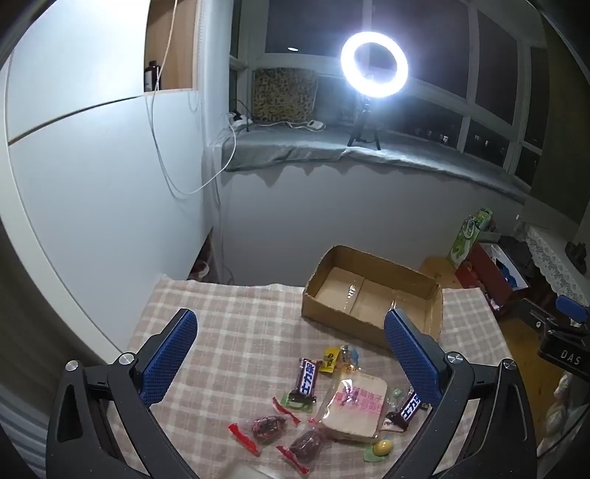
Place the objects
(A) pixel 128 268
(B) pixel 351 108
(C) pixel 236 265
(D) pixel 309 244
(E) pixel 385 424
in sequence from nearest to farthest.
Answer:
(E) pixel 385 424 → (A) pixel 128 268 → (D) pixel 309 244 → (C) pixel 236 265 → (B) pixel 351 108

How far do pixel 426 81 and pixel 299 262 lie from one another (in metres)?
1.50

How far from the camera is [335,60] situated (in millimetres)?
1017

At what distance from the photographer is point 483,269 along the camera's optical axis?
700mm

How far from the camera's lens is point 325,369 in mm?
319

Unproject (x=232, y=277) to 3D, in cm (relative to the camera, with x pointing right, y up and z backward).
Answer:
(-27.8, -15.6, -104.7)

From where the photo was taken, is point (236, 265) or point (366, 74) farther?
point (236, 265)

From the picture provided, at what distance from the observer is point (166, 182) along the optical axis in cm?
48.0

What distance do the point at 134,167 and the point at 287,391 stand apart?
474mm

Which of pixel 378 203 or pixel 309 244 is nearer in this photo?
pixel 378 203

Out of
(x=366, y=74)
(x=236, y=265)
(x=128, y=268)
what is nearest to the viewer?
(x=128, y=268)

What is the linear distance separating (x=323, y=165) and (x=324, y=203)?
144 mm

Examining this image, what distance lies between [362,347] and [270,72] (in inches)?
54.89

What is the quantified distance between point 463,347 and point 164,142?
0.81 metres

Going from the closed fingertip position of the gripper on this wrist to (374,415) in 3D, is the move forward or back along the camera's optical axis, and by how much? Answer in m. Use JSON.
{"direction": "forward", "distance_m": 0.104}

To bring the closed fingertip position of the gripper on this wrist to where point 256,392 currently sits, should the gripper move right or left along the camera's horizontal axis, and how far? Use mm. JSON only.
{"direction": "left", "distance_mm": 52}

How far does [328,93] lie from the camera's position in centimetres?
113.1

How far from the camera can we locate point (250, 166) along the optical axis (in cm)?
72.1

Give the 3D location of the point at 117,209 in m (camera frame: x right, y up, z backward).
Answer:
(-0.300, 0.061, -0.307)

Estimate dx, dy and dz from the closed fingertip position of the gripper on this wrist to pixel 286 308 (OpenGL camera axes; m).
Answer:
(-0.008, -0.088, -0.296)

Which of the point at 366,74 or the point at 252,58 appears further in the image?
the point at 252,58

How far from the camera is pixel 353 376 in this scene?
28.4 centimetres

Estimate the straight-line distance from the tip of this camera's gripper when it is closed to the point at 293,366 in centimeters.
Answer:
26.0

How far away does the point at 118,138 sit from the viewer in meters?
0.27

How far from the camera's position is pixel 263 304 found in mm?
430

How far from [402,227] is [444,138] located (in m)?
1.08

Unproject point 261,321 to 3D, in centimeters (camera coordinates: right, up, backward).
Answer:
(-5.4, -14.1, -40.0)
